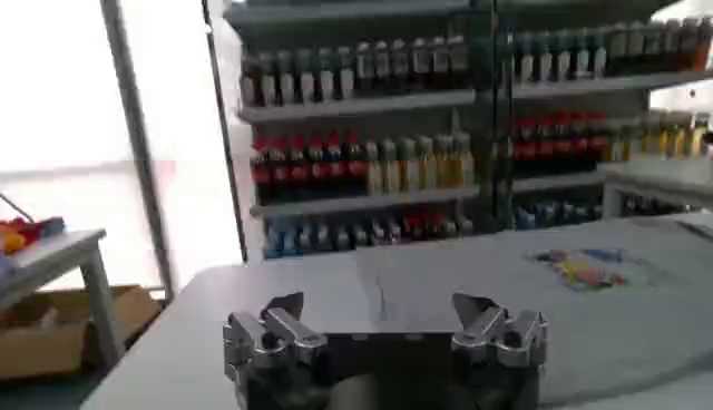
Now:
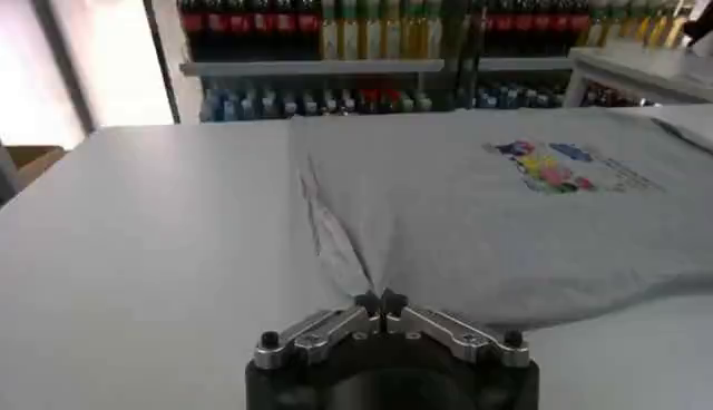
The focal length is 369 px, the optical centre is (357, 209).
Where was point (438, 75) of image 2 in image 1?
[475, 199]
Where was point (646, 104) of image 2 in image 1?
[691, 208]
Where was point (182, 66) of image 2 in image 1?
[250, 210]
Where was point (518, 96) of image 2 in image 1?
[556, 211]
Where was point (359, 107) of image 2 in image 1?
[405, 233]
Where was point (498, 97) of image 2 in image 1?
[536, 213]
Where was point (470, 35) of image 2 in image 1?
[500, 163]
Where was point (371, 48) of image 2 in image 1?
[412, 182]
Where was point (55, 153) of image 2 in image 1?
[134, 291]
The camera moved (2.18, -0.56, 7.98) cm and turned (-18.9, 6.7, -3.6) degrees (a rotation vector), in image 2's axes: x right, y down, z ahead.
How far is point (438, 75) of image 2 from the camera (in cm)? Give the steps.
In image 1: (475, 199)
Lens distortion: small
Without the rotation = (475, 199) rotated by (18.9, -6.7, 3.6) degrees = (439, 80)
Disparity in y = 80 - 75 = 5 px, too small to triangulate
Depth by eye: about 136.5 cm
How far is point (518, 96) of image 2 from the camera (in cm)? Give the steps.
In image 1: (556, 211)
Lens distortion: small
Without the rotation = (556, 211) rotated by (18.9, -6.7, 3.6) degrees = (514, 100)
Disparity in x = 514 - 518 = -4 px, too small to triangulate
Depth by eye: about 141.7 cm
